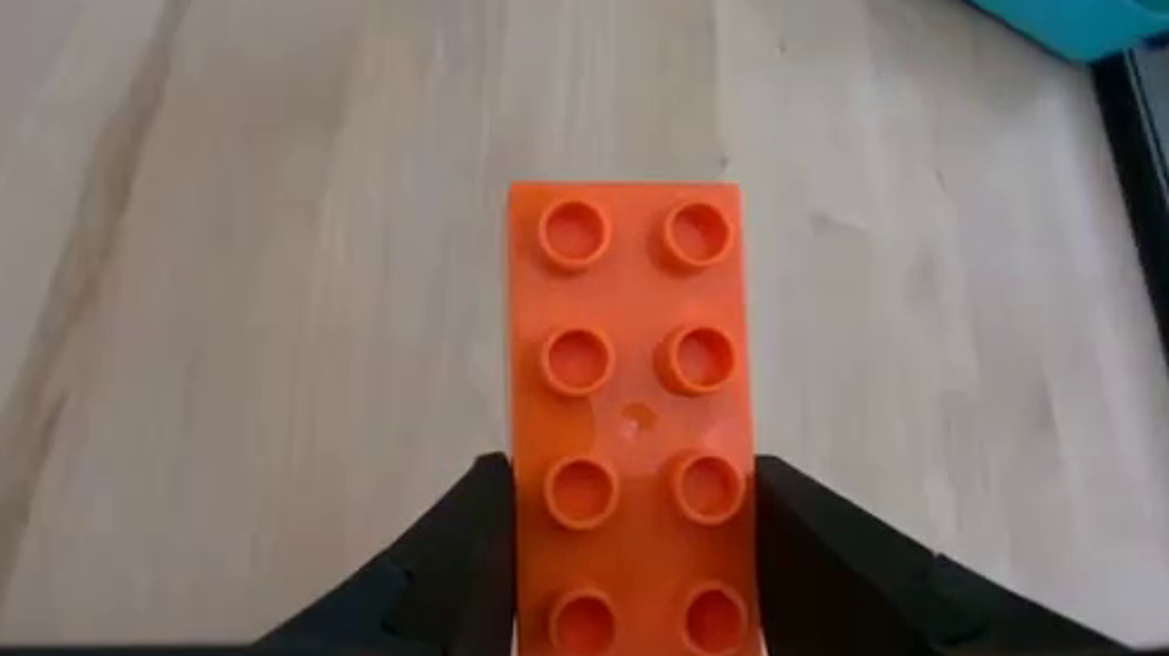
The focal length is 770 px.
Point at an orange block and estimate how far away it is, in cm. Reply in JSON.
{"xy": [626, 255], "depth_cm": 10.0}
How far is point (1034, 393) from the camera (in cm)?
33.7
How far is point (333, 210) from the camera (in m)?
0.209
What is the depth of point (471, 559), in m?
0.073
